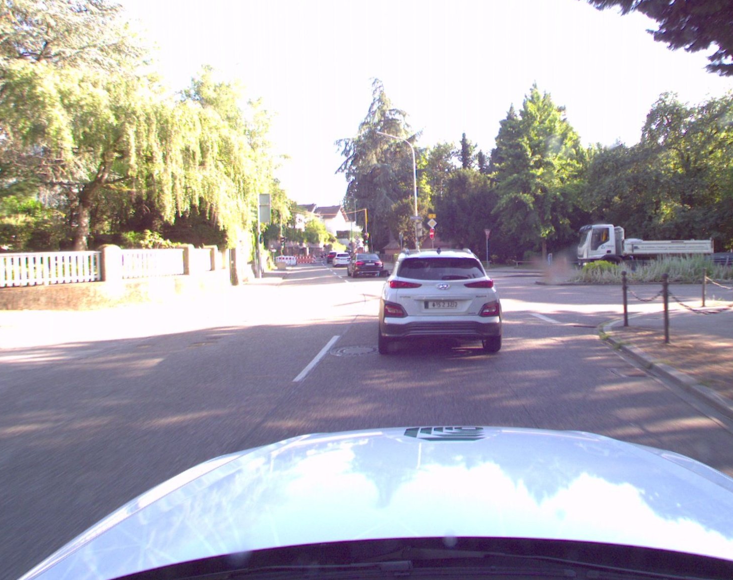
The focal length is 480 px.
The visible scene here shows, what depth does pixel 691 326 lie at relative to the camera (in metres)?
8.17

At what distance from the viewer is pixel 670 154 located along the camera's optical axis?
29.8 metres

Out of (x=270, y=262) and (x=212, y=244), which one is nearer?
(x=212, y=244)

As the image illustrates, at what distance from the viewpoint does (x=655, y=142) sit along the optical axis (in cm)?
3088

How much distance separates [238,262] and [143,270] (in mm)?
10964

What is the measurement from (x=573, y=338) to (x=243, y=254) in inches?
951

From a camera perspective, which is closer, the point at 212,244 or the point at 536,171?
the point at 212,244

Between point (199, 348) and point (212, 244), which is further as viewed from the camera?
point (212, 244)

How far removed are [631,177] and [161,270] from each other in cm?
2974

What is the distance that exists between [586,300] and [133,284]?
13344mm

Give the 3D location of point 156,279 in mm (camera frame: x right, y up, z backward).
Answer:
(-6162, 375, -15720)

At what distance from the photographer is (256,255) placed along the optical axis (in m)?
36.8

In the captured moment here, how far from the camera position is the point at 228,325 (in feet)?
34.9

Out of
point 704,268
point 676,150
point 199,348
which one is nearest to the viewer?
point 199,348

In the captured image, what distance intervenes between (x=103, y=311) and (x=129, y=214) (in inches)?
372

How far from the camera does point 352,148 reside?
214 ft

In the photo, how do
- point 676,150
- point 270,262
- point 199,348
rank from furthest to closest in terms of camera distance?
1. point 270,262
2. point 676,150
3. point 199,348

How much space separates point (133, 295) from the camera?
49.6 feet

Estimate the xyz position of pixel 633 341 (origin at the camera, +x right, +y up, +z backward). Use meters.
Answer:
(4.06, -0.78, -6.92)

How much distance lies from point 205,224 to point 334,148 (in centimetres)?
4512

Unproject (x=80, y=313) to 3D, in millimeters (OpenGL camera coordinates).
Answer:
(-7130, -496, -13680)

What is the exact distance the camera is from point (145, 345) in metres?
8.87

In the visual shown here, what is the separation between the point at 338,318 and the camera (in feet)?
36.8
